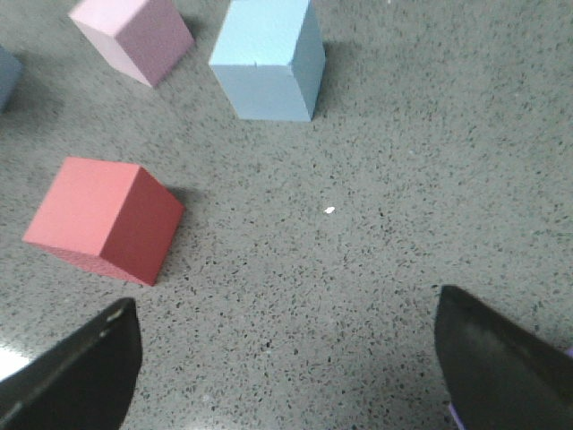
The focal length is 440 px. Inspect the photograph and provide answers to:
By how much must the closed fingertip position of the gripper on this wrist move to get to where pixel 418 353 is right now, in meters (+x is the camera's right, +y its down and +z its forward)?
(0.070, 0.049, 0.125)

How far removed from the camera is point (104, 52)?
39.4 centimetres

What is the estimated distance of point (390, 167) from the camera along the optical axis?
29.7 centimetres

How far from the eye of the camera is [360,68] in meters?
0.342

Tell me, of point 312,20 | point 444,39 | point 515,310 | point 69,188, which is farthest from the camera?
point 444,39

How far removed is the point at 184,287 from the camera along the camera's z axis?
0.974 ft

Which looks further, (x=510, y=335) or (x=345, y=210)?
(x=345, y=210)

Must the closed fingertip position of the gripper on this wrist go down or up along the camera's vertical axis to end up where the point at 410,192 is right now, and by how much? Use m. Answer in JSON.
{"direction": "up", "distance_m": 0.040}

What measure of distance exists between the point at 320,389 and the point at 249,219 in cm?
11.9

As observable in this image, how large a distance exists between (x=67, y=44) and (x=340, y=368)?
418mm

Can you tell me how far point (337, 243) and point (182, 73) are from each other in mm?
217

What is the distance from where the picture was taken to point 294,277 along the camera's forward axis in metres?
0.280

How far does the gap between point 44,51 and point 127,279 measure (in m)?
0.300

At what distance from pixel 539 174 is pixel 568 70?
0.083 metres

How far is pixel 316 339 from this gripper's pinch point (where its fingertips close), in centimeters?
15.1

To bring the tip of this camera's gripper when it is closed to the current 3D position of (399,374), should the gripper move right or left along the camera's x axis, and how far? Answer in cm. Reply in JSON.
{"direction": "right", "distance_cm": 5.9}

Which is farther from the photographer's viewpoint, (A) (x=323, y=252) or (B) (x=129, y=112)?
(B) (x=129, y=112)

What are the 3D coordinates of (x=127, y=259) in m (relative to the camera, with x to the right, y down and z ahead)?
(-0.097, 0.034, 0.275)

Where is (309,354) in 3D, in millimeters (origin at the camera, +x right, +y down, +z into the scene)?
(15, 87, 256)

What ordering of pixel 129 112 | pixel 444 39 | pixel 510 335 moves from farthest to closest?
pixel 129 112 → pixel 444 39 → pixel 510 335

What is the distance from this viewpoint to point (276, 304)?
27.5cm

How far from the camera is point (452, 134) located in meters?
0.296

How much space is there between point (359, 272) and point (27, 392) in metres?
0.216

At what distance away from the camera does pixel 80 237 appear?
0.859ft

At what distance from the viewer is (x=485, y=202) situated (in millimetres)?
269

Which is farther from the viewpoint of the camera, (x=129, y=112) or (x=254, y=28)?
(x=129, y=112)

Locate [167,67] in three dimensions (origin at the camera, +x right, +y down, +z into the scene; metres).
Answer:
(-0.103, -0.122, 0.394)
